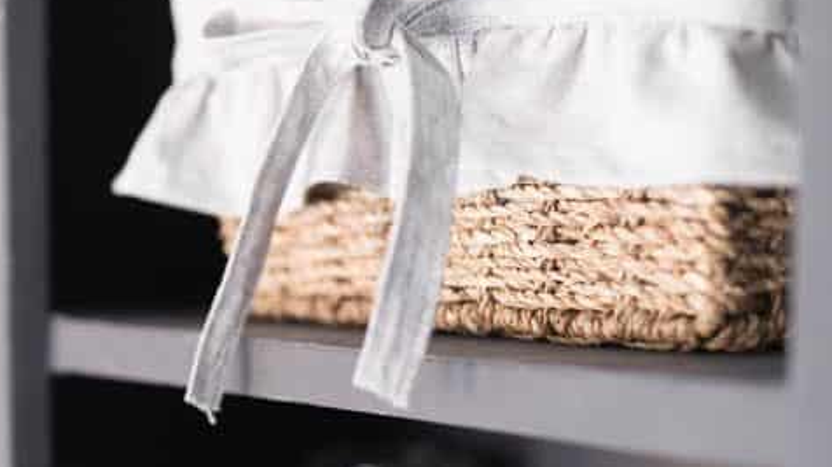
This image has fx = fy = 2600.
What's the camera depth reading for the wicker basket at (554, 264)?
Roughly 92.9 cm from the viewpoint.
What is the depth value of the gray ribbon bow at (415, 184)?
87.9 cm.
Does the linen basket liner at (497, 109) sit beyond the 70 cm mark from the camera?
Yes.
